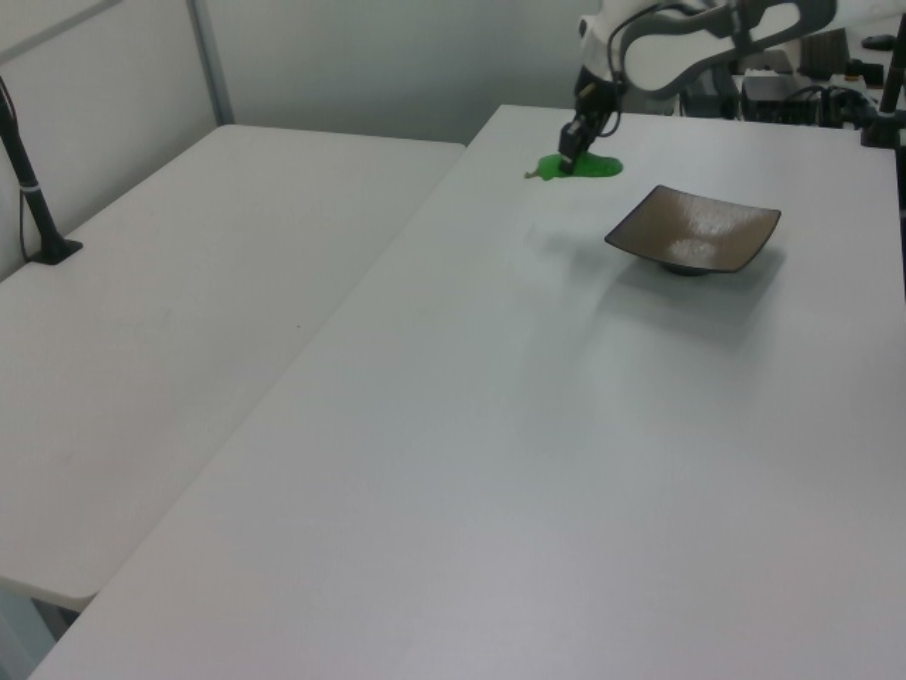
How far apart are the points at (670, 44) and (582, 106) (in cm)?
23.5
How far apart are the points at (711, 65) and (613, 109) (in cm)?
23.9
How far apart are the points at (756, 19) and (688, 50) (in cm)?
8.3
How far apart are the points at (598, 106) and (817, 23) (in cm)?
35.0
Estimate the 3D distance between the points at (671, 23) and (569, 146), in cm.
27.8
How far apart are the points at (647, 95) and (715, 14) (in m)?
0.129
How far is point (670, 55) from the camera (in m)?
1.028
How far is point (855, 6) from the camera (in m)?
0.932
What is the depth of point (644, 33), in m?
1.039
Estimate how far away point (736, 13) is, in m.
0.973
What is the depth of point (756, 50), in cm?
98.4
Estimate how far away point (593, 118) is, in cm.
127.2
